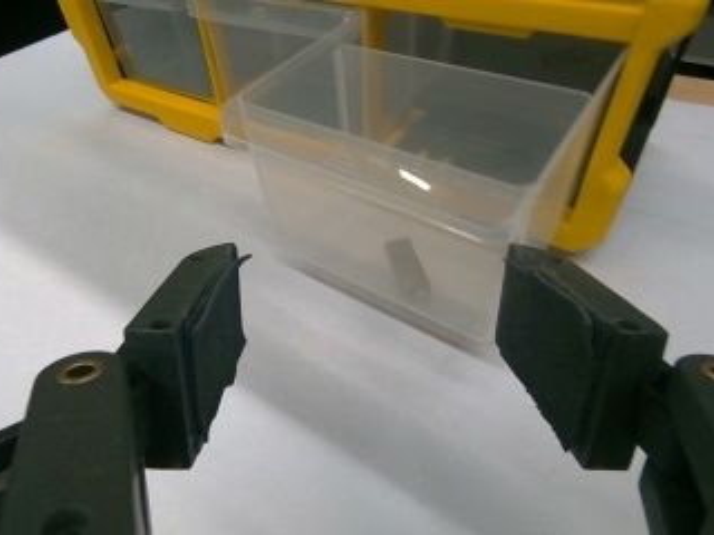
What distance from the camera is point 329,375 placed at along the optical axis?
0.214 metres

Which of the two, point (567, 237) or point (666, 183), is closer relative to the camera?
point (567, 237)

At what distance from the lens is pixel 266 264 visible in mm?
264

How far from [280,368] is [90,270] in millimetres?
132

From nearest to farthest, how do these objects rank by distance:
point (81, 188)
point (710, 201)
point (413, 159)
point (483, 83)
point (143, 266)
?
point (413, 159) < point (483, 83) < point (143, 266) < point (710, 201) < point (81, 188)

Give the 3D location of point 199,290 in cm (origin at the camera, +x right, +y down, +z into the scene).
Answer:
(-2.7, 0.4, 8.2)

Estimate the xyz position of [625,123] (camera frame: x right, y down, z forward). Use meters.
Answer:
(0.107, -0.058, 0.198)

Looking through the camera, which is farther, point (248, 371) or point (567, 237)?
point (567, 237)

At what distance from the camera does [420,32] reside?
0.238m

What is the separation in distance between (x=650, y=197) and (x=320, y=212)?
0.210 m

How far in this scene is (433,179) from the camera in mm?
145

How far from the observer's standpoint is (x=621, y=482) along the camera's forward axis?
0.592ft

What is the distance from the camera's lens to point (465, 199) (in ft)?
0.469

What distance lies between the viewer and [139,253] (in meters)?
0.274

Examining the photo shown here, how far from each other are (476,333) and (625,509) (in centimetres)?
7.8

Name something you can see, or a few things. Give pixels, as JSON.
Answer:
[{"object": "clear drawer", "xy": [407, 212]}]

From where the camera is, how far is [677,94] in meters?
0.380
